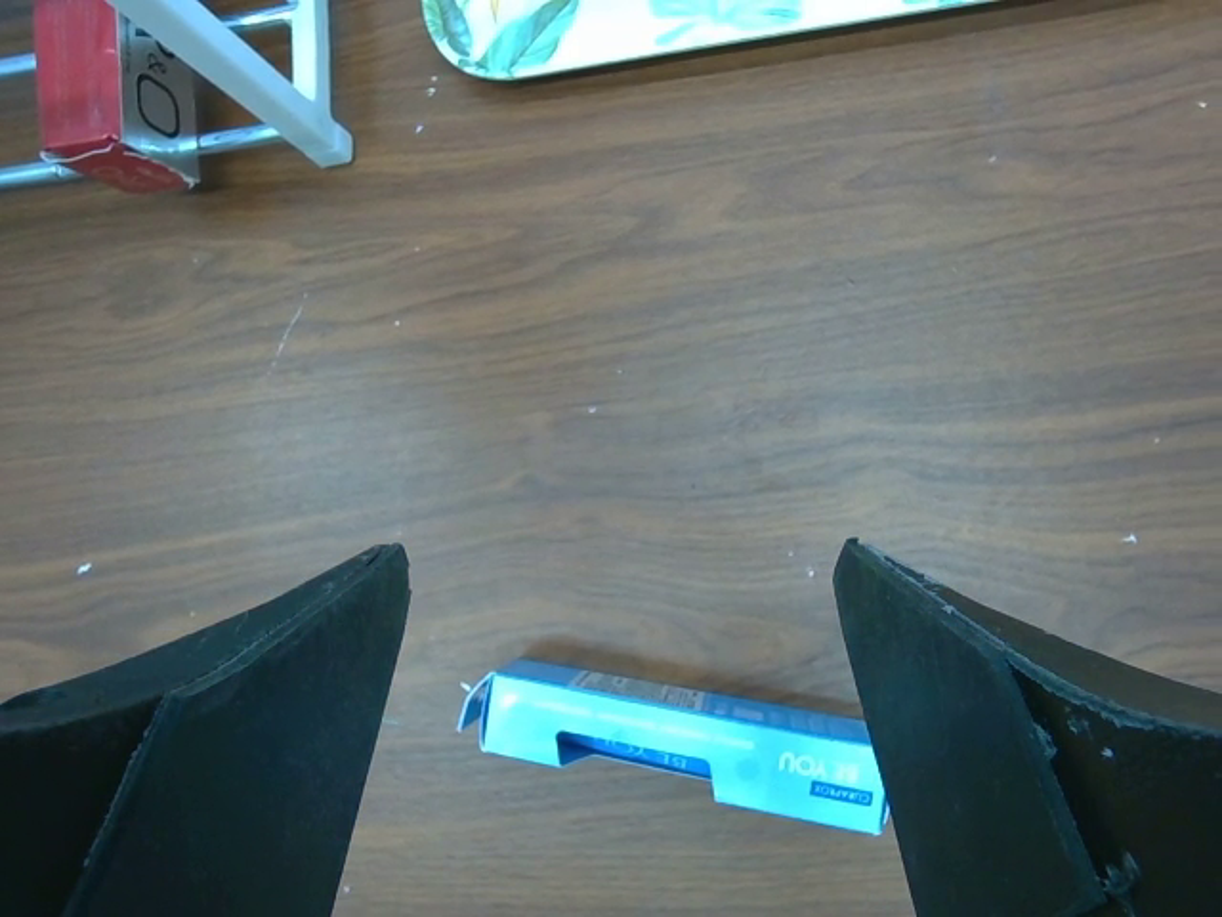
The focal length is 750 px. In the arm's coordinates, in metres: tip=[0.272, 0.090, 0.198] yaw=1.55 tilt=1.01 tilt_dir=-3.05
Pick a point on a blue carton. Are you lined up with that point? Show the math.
Blue carton: pixel (774, 759)
Where the gripper would land if lowered straight down: (696, 561)
Error right in the image ≈ 0.032 m
Error up in the image ≈ -0.075 m
Image right, in the arm's axes = (cos(yaw), sin(yaw)) = (cos(1.55), sin(1.55)) = (0.021, 1.000)
Image up, in the arm's axes = (-sin(yaw), cos(yaw)) = (-1.000, 0.021)
Move = error right × image right + error up × image up = 0.032 × (0.021, 1.000) + (-0.075) × (-1.000, 0.021) = (0.076, 0.030) m
Target = tip + move = (0.272, 0.090) + (0.076, 0.030) = (0.348, 0.120) m
Distance to move = √(0.076² + 0.030²) = 0.082 m
Lined up (within 0.02 m)? 0.082 ≥ 0.02, so no
